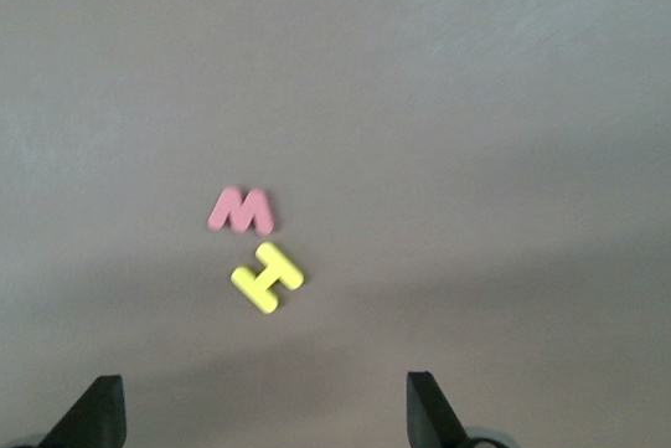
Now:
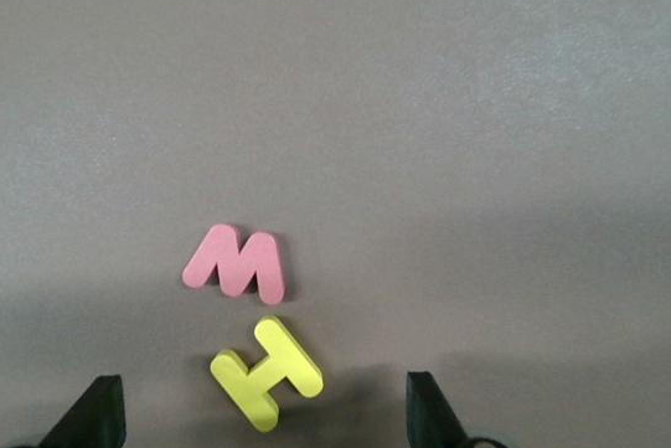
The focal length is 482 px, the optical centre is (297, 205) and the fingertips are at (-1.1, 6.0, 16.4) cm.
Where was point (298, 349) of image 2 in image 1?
[285, 260]
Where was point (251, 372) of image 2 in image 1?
[256, 278]
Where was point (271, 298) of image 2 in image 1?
[264, 231]
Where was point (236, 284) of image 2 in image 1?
[242, 225]
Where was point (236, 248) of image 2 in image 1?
[240, 201]
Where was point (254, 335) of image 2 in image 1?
[256, 255]
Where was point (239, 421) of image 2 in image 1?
[251, 311]
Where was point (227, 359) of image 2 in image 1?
[241, 272]
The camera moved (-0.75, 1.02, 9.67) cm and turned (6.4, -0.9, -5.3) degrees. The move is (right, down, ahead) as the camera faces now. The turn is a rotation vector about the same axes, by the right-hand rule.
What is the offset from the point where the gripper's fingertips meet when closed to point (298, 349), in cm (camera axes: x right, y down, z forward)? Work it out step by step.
In image 1: (285, 260)
Lens distortion: small
Corrected for the turn = (285, 260) rotated by (-6.4, 0.9, 5.3) degrees = (285, 314)
Parallax in y = 314 − 349 = -35 px
Pixels from centre = 314 − 205 = 109 px
Depth = (focal length × move down − pixels from centre × move ahead) / parallax = (482 × 1.02 − 109 × 9.67) / (-35) = (491.64 − 1054.03) / (-35) = -562.39 / (-35) = 16.1 cm
Right of the camera = (x − centre x) × depth / focal length = (298 − 297) × 16.1 / 482 = 0.0 cm
Down from the camera = (y − centre y) × depth / focal length = (349 − 205) × 16.1 / 482 = 4.8 cm
Offset = (right, down, depth) − fingertips = (0.0, 4.8, 16.1) − (-1.1, 6.0, 16.4) = (1.1, -1.2, -0.3) cm
Between the fingers? maybe
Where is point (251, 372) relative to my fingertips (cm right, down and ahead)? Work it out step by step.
In image 1: (256, 278)
Lens distortion: small
Corrected for the turn = (256, 278) rotated by (-6.4, 0.9, 5.3) degrees = (254, 330)
Parallax in y = 330 − 372 = -42 px
Pixels from centre = 330 − 205 = 125 px
Depth = (focal length × move down − pixels from centre × move ahead) / parallax = (482 × 1.02 − 125 × 9.67) / (-42) = (491.64 − 1208.75) / (-42) = -717.11 / (-42) = 17.1 cm
Right of the camera = (x − centre x) × depth / focal length = (251 − 297) × 17.1 / 482 = -1.6 cm
Down from the camera = (y − centre y) × depth / focal length = (372 − 205) × 17.1 / 482 = 5.9 cm
Offset = (right, down, depth) − fingertips = (-1.6, 5.9, 17.1) − (-1.1, 6.0, 16.4) = (-0.5, -0.1, 0.7) cm
Between the fingers? maybe
